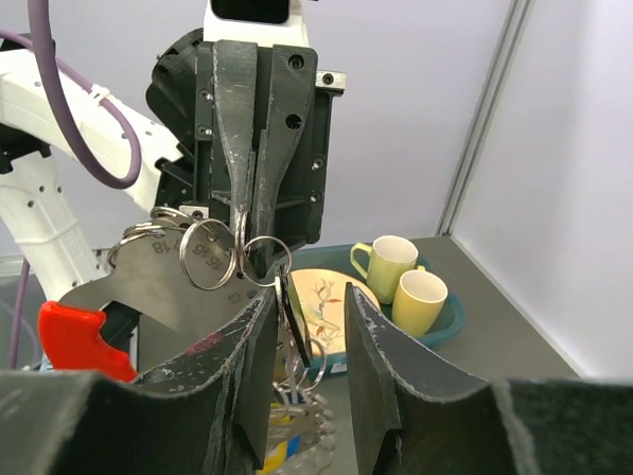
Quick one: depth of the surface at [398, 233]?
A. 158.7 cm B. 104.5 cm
B.
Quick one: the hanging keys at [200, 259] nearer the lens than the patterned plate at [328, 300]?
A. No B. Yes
B.
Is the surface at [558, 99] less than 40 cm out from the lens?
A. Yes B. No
B.
